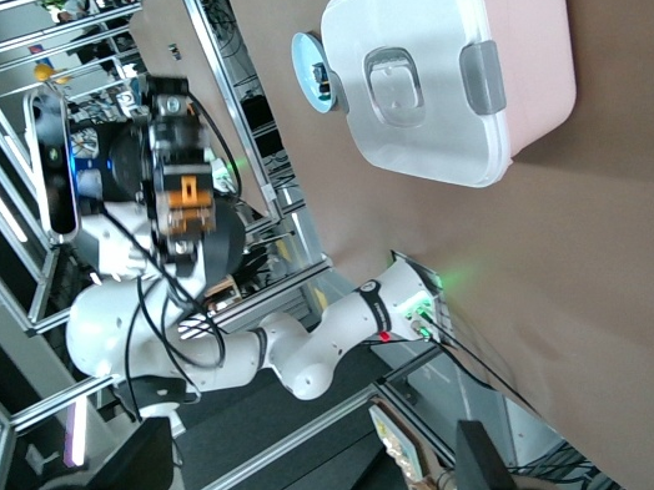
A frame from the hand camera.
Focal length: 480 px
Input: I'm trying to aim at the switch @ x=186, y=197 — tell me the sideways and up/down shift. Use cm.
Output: left: 10.1 cm, up: 7.9 cm
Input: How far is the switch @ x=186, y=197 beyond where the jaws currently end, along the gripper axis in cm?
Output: 18.1 cm
